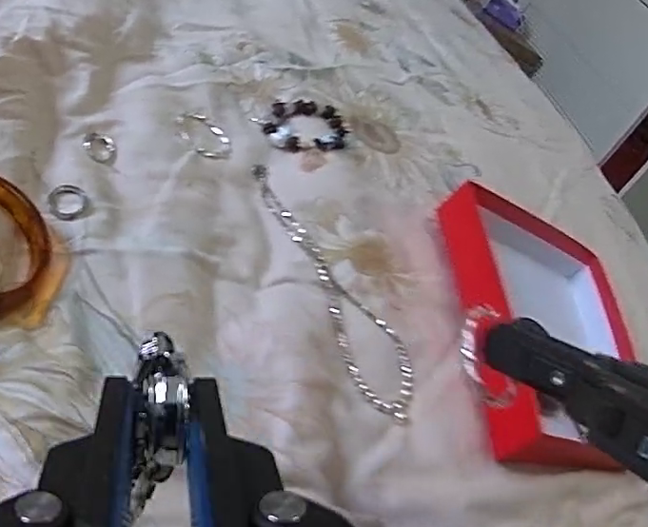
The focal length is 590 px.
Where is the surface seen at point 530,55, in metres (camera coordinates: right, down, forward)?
(0.778, -0.711, 1.921)

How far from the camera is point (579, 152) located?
2.809ft

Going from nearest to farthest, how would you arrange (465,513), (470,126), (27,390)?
(27,390)
(465,513)
(470,126)

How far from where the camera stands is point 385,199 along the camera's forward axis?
0.443 m

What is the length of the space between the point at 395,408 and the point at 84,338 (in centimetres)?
17.7

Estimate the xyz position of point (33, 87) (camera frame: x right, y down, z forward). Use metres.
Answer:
(-0.166, -0.105, 0.301)

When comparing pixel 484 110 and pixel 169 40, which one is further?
pixel 484 110

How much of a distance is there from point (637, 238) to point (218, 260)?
664 mm

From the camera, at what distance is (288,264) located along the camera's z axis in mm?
346

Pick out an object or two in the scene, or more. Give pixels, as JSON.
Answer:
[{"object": "silver chain", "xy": [347, 308]}, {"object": "silver metal watch", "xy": [159, 381]}, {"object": "silver hoop", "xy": [203, 133]}, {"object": "red box", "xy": [602, 267]}, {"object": "beaded bracelet", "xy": [306, 126]}]

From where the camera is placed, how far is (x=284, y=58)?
50.3cm

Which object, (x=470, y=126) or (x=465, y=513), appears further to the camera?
(x=470, y=126)

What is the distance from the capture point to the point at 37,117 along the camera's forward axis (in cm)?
29.5

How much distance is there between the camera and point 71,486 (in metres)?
0.075

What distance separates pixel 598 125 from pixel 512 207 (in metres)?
1.507

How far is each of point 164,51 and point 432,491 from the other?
1.167ft

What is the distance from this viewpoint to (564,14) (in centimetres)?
187.3

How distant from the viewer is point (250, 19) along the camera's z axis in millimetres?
534
